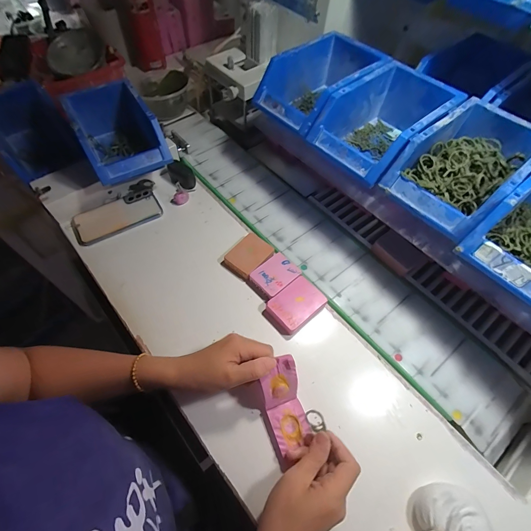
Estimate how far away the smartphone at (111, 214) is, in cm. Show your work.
Opposite edges: (74, 233), (157, 200)
Real size parallel to the image plane ≈ 16.1 cm
Size in the image = √((157 - 74)² + (233 - 200)²) = 89 px
Focal length ≈ 290 px
Distance from the camera = focal length · real size / size in the image = 290 · 16.1 / 89 = 52.5 cm
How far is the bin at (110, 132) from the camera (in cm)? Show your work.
Opposite edges: (99, 86), (138, 177)
Real size parallel to the image plane ≈ 17.5 cm
Size in the image = √((138 - 99)² + (177 - 86)²) = 99 px
Distance from the camera = focal length · real size / size in the image = 290 · 17.5 / 99 = 51.3 cm
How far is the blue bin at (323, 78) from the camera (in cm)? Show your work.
Opposite edges: (252, 101), (390, 59)
Real size parallel to the image plane ≈ 22.7 cm
Size in the image = √((390 - 252)² + (101 - 59)²) = 144 px
Distance from the camera = focal length · real size / size in the image = 290 · 22.7 / 144 = 45.7 cm
